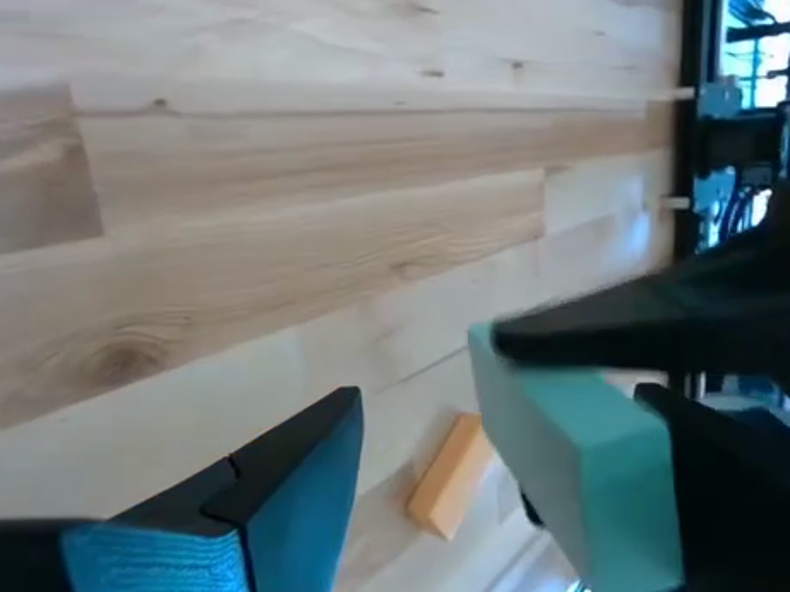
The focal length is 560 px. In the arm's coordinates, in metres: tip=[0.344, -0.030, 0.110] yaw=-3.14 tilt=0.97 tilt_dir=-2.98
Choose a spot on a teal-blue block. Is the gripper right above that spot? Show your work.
Teal-blue block: at (580, 464)
Going straight down, the gripper lands at: (177, 330)
Offset right in the image ≈ -0.017 m (as if seen from straight overhead; perspective puts the point's pixel right of the landing spot)
Offset up in the image ≈ 0.003 m
Image right, in the arm's axes = (cos(yaw), sin(yaw)) = (cos(-3.14), sin(-3.14)) = (-1.000, -0.002)
Image up, in the arm's axes = (-sin(yaw), cos(yaw)) = (0.002, -1.000)
Move = offset right × image right + offset up × image up = -0.017 × (-1.000, -0.002) + 0.003 × (0.002, -1.000) = (0.017, -0.003) m
Goal = tip + move = (0.344, -0.030) + (0.017, -0.003) = (0.361, -0.033) m
Distance to move = √(0.017² + (-0.003)²) = 0.017 m
Lined up (within 0.02 m)? 0.017 < 0.02, so yes
